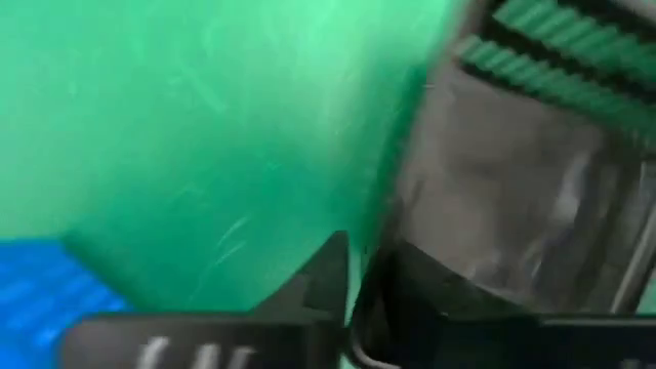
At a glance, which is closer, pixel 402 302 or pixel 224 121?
pixel 402 302

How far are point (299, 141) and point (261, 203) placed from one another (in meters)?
0.027

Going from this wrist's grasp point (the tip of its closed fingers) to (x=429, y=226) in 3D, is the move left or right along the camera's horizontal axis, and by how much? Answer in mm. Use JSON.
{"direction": "right", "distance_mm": 29}

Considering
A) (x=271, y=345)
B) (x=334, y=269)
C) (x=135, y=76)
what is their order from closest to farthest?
(x=271, y=345), (x=334, y=269), (x=135, y=76)

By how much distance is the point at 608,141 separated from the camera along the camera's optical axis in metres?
0.137

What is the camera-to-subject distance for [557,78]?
12.2cm

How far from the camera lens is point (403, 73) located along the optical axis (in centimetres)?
12.6

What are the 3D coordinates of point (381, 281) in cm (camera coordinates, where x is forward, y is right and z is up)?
(9.5, 1.5, -2.7)

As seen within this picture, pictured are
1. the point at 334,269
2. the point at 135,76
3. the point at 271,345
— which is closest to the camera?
the point at 271,345

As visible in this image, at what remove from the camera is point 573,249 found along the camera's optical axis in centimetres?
14.0

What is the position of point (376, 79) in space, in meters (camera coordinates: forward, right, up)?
(0.125, 0.018, 0.041)

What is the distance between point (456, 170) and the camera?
131 millimetres

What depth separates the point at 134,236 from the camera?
0.122 meters

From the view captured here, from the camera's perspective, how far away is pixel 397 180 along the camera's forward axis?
12.8cm

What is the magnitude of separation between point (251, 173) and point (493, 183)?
96mm

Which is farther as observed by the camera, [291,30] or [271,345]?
[291,30]

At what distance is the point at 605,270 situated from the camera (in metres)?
0.143

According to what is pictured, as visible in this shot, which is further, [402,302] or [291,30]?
[291,30]

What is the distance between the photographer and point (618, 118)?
13.2 centimetres

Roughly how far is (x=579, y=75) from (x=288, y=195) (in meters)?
0.115

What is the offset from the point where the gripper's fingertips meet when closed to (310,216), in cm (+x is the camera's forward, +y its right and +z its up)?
(1.9, -1.8, 0.7)

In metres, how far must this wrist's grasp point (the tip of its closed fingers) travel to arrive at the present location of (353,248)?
0.022

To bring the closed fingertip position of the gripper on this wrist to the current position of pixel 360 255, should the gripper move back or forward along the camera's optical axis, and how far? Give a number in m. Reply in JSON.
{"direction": "forward", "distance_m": 0.022}

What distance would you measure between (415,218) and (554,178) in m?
0.062

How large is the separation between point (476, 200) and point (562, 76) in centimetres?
5.5

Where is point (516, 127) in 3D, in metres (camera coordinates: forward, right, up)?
(0.132, 0.075, 0.024)

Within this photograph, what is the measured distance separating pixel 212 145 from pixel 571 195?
147mm
